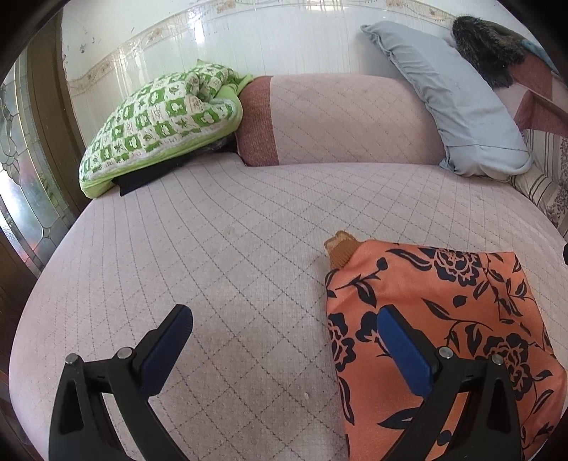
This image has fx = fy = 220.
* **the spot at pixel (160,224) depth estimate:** 35 centimeters.
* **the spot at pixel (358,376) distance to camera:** 12 centimeters.
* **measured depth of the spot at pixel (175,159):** 48 centimeters.
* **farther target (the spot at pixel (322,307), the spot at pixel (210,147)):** The spot at pixel (210,147).
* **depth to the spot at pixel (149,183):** 47 centimeters.
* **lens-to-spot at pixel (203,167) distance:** 49 centimeters.
